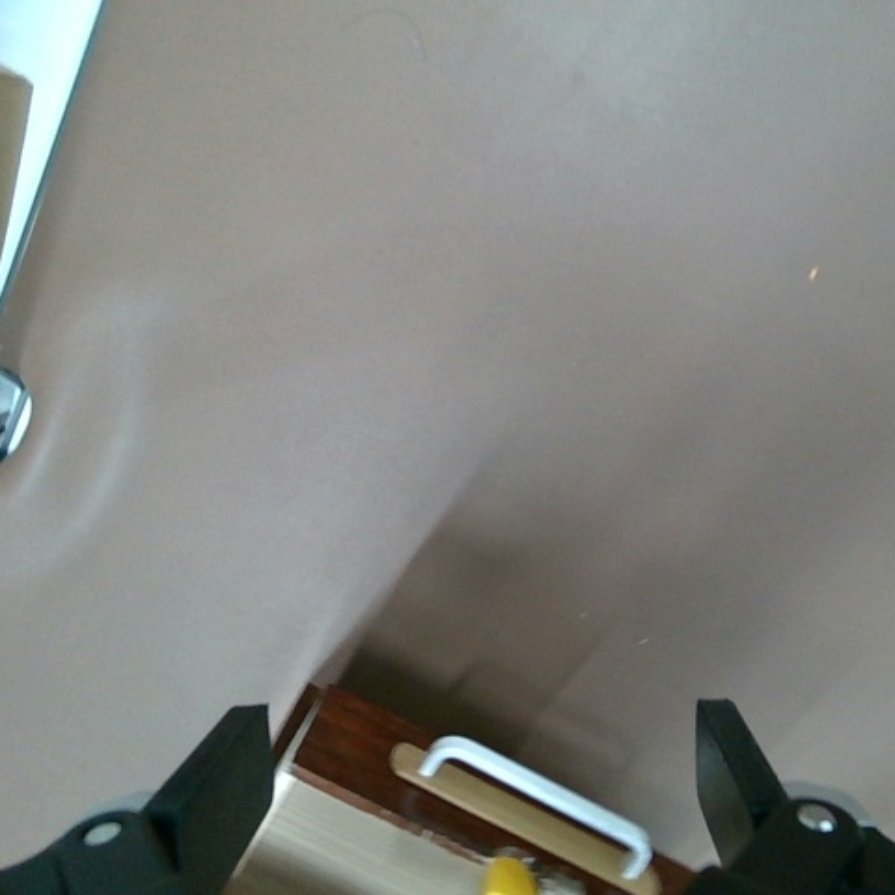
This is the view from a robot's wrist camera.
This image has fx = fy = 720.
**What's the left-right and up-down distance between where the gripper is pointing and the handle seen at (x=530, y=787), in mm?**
right: 12 mm, down: 196 mm

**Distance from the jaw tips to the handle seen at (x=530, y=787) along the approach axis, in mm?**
286 mm

